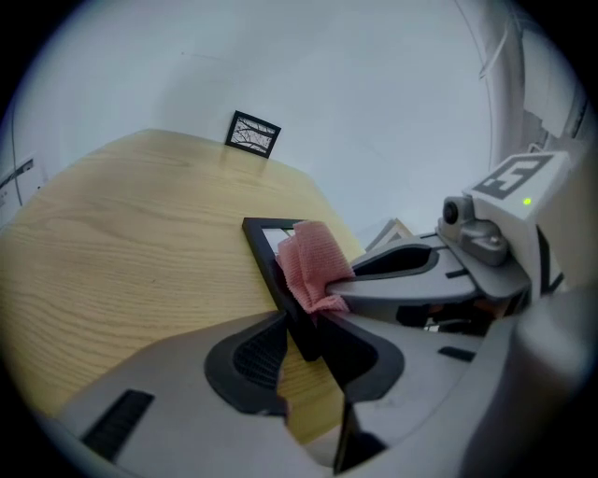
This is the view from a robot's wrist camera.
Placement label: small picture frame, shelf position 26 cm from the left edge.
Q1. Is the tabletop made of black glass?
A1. No, it has a light wood-grain finish.

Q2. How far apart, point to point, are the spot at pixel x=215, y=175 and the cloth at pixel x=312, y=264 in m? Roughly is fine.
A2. 0.23 m.

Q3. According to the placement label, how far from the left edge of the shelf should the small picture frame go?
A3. The small picture frame should go 26 cm from the left edge of the shelf.

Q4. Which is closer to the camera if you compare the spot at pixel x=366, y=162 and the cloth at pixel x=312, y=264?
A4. The cloth at pixel x=312, y=264.

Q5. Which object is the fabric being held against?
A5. The black-framed object lying on the table.

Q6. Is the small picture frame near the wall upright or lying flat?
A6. It is upright.

